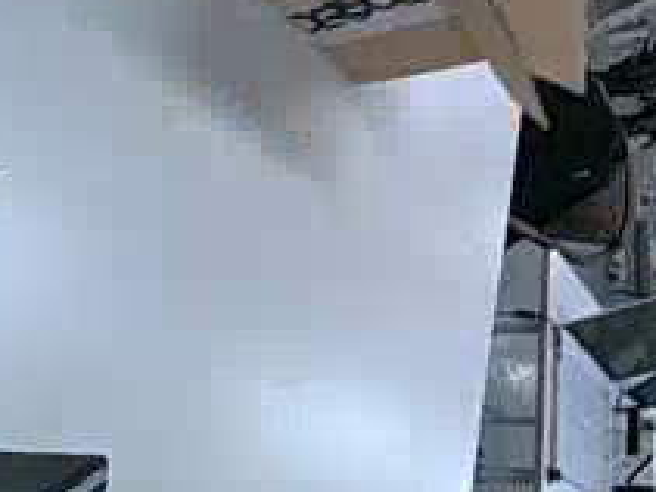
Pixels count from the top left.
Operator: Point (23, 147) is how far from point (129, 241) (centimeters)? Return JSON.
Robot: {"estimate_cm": 5.7}
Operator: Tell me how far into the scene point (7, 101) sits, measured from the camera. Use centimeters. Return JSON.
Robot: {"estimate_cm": 26.4}
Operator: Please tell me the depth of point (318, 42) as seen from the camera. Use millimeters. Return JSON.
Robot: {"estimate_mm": 421}
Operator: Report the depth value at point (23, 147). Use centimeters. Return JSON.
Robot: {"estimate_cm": 26.7}
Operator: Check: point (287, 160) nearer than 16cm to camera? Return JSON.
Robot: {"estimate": false}
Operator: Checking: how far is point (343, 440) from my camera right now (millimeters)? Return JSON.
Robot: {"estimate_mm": 424}
